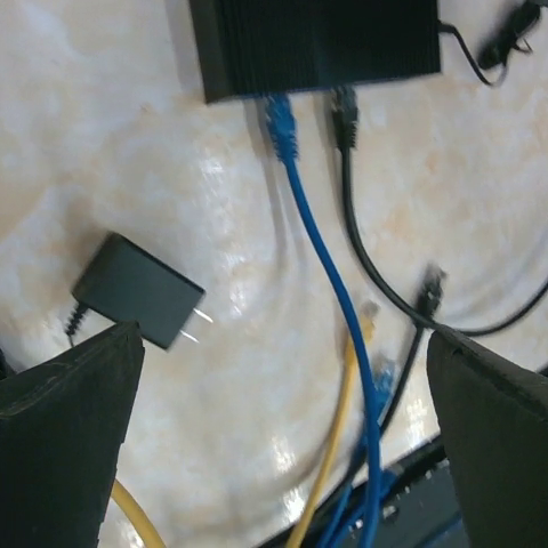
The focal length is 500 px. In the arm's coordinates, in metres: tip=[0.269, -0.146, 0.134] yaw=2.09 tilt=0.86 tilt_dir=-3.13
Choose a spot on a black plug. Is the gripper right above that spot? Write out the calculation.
Black plug: at (128, 288)
Where the gripper would land: (179, 290)
Error right in the picture ≈ -0.024 m
Error up in the picture ≈ 0.003 m
Picture right, in the arm's axes = (cos(yaw), sin(yaw)) = (cos(2.09), sin(2.09)) = (-0.496, 0.868)
Picture up, in the arm's axes = (-sin(yaw), cos(yaw)) = (-0.868, -0.496)
Move = error right · picture right + error up · picture up = -0.024 · (-0.496, 0.868) + 0.003 · (-0.868, -0.496) = (0.009, -0.022) m
Target = tip + move = (0.269, -0.146) + (0.009, -0.022) = (0.278, -0.168) m
Length of the move = √(0.009² + (-0.022)²) = 0.024 m
Lined up (within 0.02 m)? 0.024 ≥ 0.02, so no
